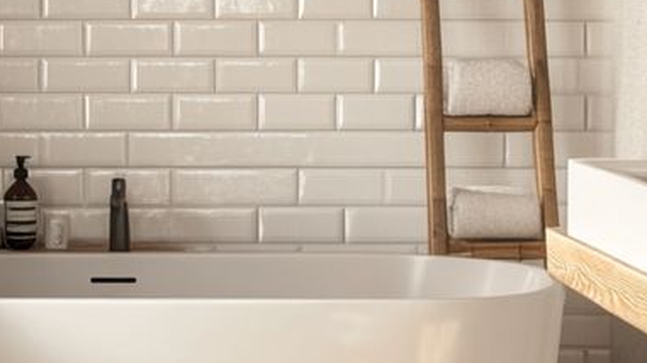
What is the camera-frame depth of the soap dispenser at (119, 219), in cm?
532.0
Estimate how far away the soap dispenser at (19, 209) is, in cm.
533.6
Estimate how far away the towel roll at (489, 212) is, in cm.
522.7
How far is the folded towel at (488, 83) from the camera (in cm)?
531.6
